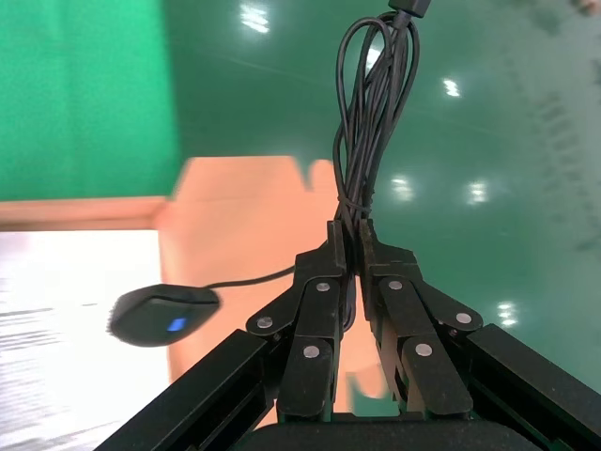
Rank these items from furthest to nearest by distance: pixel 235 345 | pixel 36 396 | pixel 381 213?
pixel 381 213
pixel 36 396
pixel 235 345

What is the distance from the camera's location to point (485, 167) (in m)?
0.764

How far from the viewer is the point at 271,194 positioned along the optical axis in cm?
49.3

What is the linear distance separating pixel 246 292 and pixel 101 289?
0.466 ft

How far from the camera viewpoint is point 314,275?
0.122m

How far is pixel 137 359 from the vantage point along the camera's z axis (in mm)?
419

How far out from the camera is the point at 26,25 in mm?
445

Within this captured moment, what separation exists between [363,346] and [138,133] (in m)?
0.370

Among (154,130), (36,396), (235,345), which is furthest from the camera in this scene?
(154,130)

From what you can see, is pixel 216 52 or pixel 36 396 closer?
pixel 36 396

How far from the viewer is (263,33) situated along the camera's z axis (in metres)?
0.624

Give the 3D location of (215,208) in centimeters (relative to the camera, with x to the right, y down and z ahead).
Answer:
(-9.1, -1.9, 44.8)

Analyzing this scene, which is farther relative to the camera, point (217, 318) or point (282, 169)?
point (282, 169)

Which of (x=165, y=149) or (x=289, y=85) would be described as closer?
(x=165, y=149)

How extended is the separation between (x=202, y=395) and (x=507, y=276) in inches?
28.84

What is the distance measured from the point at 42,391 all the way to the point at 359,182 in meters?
0.370

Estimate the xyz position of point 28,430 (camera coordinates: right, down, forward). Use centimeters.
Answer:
(-23.2, 17.5, 35.9)

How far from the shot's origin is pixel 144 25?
523mm

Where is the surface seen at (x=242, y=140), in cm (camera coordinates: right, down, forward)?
(-7.6, -11.2, 54.9)

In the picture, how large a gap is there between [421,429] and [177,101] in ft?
1.707

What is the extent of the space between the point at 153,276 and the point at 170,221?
66mm

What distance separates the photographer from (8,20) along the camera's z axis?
43.6cm

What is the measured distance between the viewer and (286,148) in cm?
58.1
